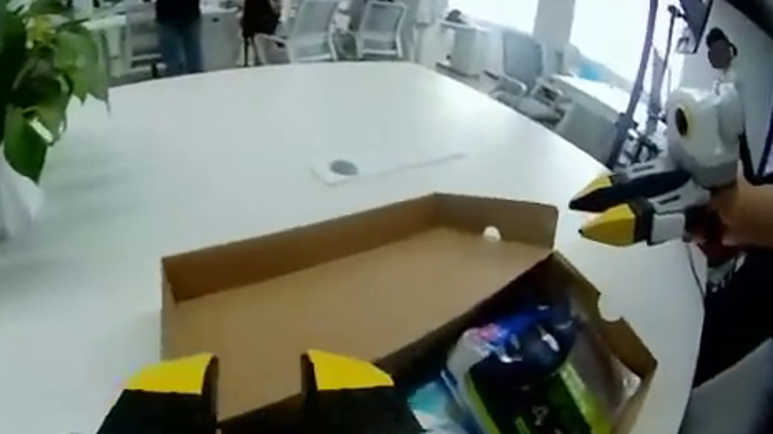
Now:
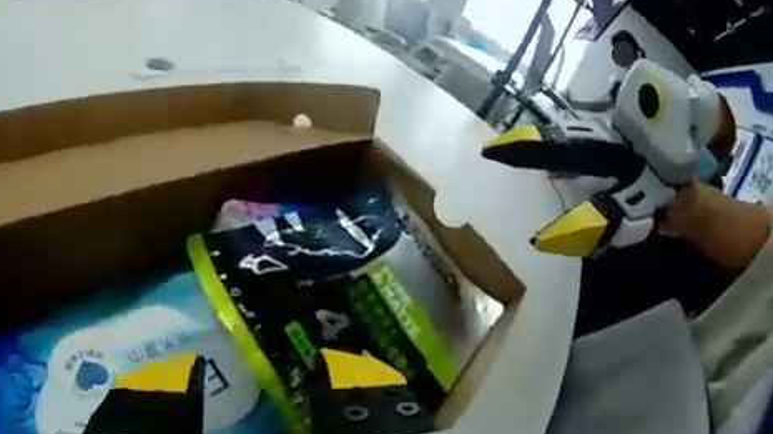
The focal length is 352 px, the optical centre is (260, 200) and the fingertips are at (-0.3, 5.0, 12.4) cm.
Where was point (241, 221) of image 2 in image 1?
[479, 347]
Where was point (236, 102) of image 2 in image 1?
[428, 214]
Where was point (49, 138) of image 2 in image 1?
[271, 267]
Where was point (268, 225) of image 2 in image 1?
[500, 349]
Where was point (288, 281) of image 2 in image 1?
[514, 388]
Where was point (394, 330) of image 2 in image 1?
[574, 410]
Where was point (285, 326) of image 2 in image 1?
[514, 421]
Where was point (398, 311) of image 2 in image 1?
[576, 396]
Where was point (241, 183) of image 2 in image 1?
[474, 314]
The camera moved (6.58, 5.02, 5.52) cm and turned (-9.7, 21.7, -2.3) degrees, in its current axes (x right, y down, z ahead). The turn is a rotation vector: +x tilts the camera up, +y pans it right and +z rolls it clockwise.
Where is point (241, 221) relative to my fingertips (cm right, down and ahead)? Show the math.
In image 1: (479, 347)
Lens distortion: too large to triangulate
Depth by eye ≈ 17.1 cm
Right of the camera = (x - centre x) · depth / focal length = (241 - 260) · 17.1 / 352 = -0.9 cm
Down from the camera = (y - centre y) · depth / focal length = (221 - 200) · 17.1 / 352 = 1.0 cm
Offset = (right, down, depth) - fingertips = (-0.9, 1.0, 17.1) - (-0.3, 5.0, 12.4) = (-0.6, -4.0, 4.7) cm
Is that point where the fingertips would close? no
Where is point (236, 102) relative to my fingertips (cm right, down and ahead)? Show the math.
In image 1: (428, 214)
Lens distortion: too large to triangulate
Depth by eye ≈ 34.2 cm
Right of the camera ≈ -2.4 cm
Down from the camera ≈ -9.8 cm
Offset = (right, down, depth) - fingertips = (-2.4, -9.8, 34.2) - (-0.3, 5.0, 12.4) = (-2.1, -14.8, 21.8) cm
Is that point where the fingertips would close? no
